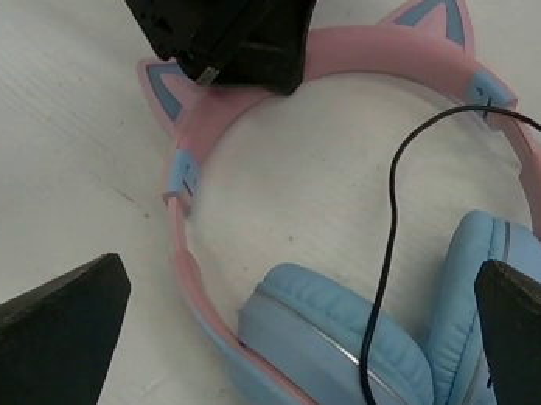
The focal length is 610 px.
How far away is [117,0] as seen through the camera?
34.8 centimetres

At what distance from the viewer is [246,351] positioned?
249mm

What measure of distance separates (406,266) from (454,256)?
1.66 inches

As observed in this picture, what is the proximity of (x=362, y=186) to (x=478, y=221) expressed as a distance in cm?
6.9

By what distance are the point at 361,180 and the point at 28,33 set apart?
19.8cm

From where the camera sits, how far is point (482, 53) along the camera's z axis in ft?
1.088

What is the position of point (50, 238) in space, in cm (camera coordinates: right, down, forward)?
(-10.7, 1.8, 30.8)

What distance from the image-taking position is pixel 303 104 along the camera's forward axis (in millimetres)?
325

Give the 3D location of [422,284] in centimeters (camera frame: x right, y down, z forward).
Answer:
(7.5, 4.0, 29.4)

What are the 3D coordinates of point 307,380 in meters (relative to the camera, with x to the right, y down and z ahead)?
(0.014, 0.068, 0.232)

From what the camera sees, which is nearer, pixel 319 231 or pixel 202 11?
pixel 202 11

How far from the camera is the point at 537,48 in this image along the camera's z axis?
13.04 inches

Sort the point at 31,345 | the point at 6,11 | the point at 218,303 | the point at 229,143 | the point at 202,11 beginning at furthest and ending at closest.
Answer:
the point at 6,11 > the point at 229,143 > the point at 218,303 > the point at 202,11 > the point at 31,345

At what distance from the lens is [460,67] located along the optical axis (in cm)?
30.1

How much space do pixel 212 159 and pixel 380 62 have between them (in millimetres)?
103

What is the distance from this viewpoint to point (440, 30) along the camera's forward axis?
12.22 inches

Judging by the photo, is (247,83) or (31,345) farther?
(247,83)

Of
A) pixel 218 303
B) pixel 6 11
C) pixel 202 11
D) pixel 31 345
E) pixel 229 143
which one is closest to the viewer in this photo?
pixel 31 345

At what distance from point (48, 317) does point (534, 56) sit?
30.4cm

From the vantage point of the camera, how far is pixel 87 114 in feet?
1.075

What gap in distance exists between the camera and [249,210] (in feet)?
1.013

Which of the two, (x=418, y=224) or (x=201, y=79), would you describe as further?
(x=418, y=224)

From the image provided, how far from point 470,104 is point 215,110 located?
0.132m
